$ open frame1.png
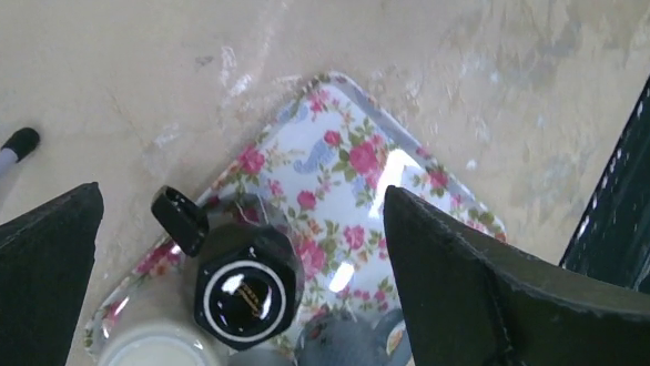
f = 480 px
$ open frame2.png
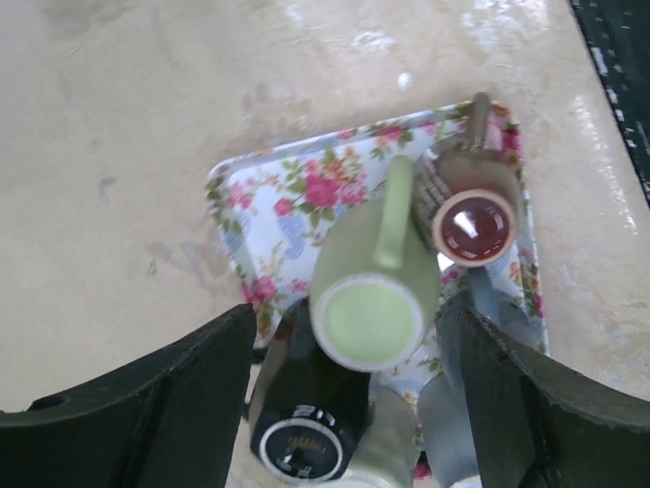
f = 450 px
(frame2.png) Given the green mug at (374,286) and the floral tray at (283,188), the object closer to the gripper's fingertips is the green mug.
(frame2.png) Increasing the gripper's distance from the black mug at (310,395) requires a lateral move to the right.
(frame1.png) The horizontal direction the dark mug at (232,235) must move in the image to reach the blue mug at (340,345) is right.
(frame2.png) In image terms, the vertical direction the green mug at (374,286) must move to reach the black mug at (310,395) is down.
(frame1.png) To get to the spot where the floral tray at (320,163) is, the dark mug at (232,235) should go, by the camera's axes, 6 centimeters right, 3 centimeters up and 10 centimeters forward.
